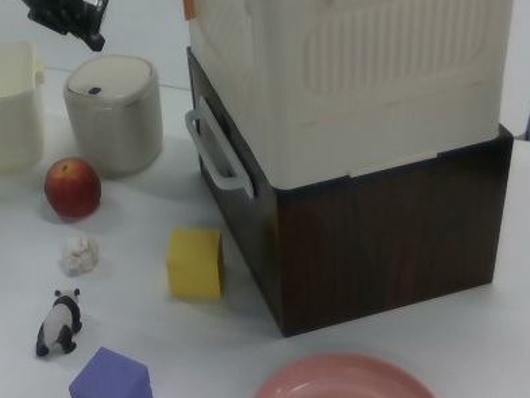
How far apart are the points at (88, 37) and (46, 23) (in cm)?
5.9
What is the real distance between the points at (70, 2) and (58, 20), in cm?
4.9
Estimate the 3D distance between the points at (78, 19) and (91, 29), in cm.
2.0
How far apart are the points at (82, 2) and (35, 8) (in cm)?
6.0
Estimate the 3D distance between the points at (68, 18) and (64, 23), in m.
0.02
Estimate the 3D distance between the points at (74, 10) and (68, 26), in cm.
4.0
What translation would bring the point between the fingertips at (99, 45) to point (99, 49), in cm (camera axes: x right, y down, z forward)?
0.1, 0.7, -1.1
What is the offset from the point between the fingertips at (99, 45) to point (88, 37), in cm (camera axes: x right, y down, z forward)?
-1.3, -0.8, -3.3
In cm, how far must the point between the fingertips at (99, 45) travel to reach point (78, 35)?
4.2
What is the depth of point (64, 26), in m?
1.09
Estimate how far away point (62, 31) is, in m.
1.11
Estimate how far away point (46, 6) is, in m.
1.02
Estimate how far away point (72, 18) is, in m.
1.06
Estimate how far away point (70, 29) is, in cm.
109.9
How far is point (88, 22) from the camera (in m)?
1.10
